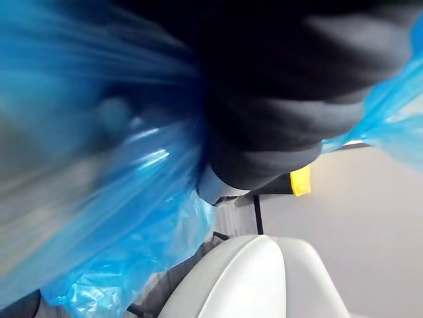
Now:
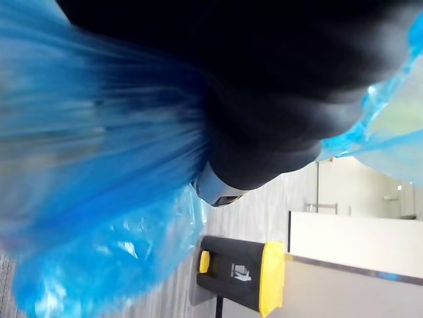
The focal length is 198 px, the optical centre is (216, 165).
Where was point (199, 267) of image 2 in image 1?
hidden
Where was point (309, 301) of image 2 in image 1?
[335, 185]
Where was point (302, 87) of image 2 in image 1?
on the gripper
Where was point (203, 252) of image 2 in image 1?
hidden
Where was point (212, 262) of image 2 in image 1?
hidden
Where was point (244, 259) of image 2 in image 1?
hidden
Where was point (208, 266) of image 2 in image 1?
hidden
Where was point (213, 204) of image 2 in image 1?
on the gripper
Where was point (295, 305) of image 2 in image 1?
[324, 191]
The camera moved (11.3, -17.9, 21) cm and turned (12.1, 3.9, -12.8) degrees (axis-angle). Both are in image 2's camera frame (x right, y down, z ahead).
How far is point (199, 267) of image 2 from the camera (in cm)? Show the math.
Match in image 1: hidden, so can't triangulate
Depth ≈ 113.5 cm
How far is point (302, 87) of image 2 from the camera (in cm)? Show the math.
Match in image 1: it moves with the camera, so can't triangulate
Depth ≈ 4.4 cm
